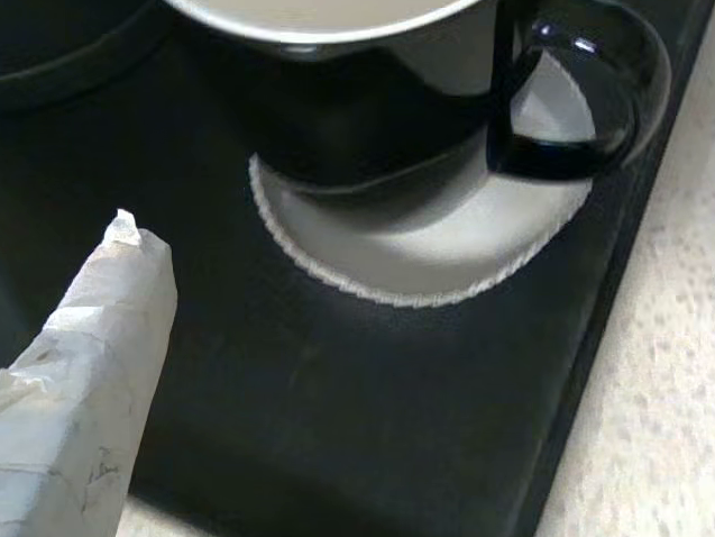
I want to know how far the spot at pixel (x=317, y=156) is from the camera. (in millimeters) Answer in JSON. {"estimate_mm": 171}
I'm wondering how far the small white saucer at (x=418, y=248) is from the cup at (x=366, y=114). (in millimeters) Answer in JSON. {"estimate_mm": 69}
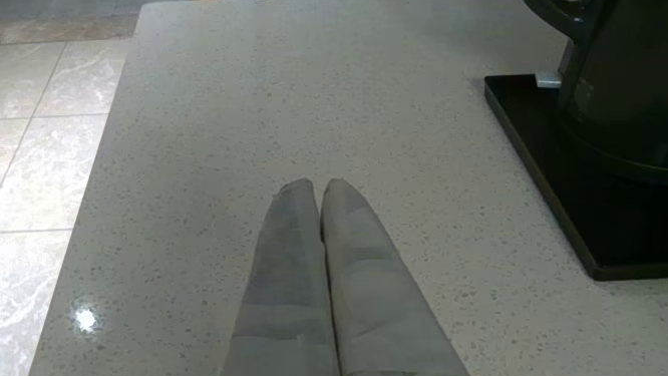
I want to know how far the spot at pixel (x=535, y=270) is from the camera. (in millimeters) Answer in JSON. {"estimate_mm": 451}
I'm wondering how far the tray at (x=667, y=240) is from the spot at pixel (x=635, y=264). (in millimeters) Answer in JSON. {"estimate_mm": 44}
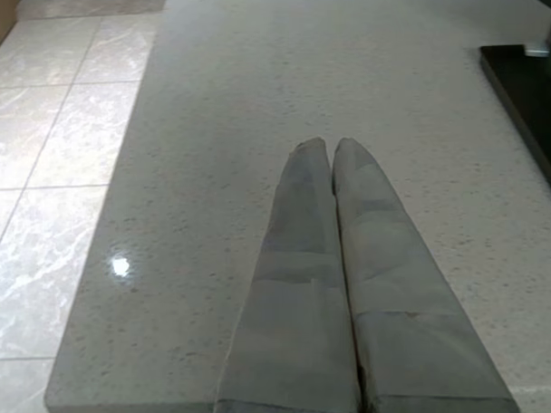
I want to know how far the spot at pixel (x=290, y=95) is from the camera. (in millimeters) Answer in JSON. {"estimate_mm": 579}
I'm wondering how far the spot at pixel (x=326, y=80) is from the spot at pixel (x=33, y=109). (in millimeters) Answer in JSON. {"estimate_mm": 2012}
